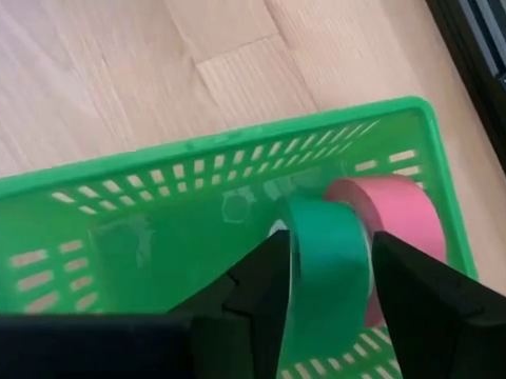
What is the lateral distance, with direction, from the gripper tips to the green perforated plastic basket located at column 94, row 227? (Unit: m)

left 0.097

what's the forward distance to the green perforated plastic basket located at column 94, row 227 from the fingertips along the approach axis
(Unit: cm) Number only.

3.0

